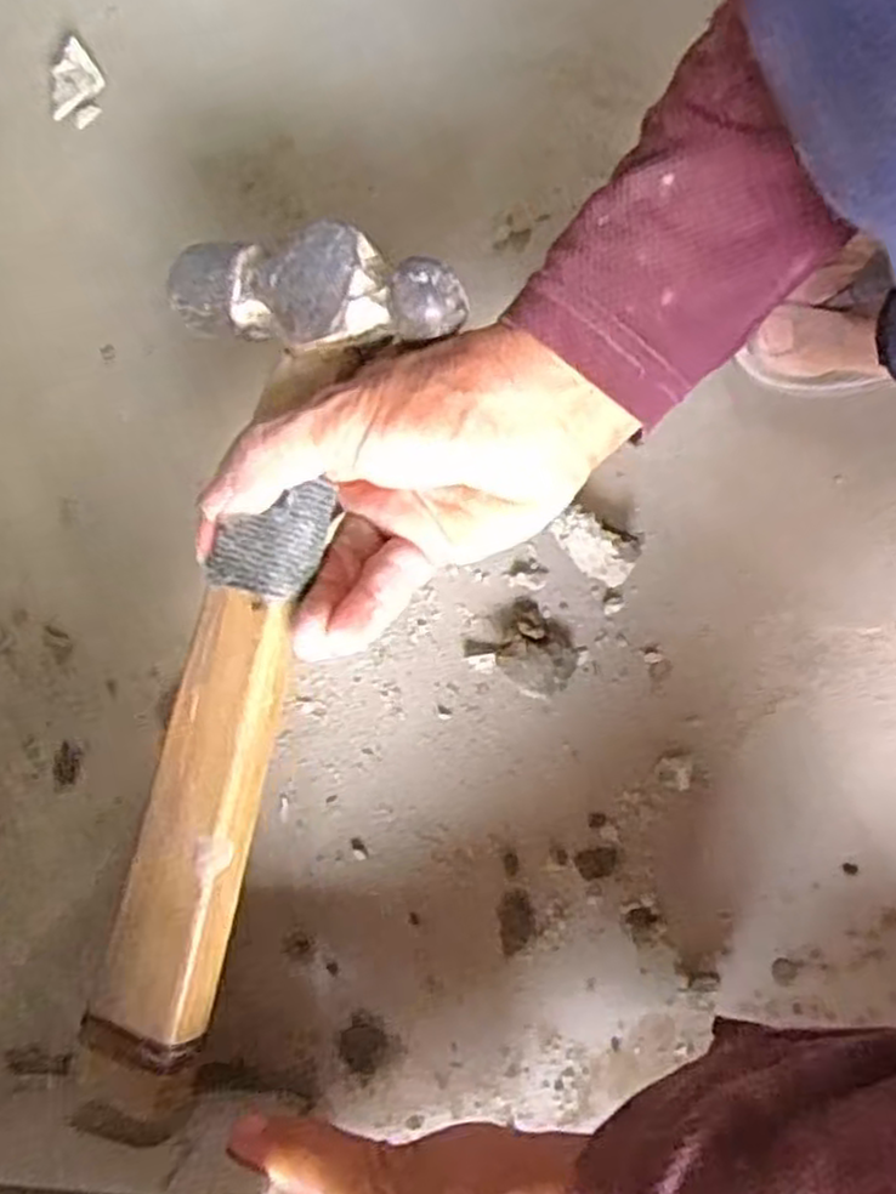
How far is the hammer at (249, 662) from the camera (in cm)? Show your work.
Edges: (382, 258), (76, 1124)
Actual size across the view ≈ 31.0 cm
Apparent size = √((382 - 76)² + (1124 - 258)²) = 918 px
Focal length ≈ 900 px
Distance from the camera = focal length · actual size / apparent size = 900 · 31.0 / 918 = 30.4 cm
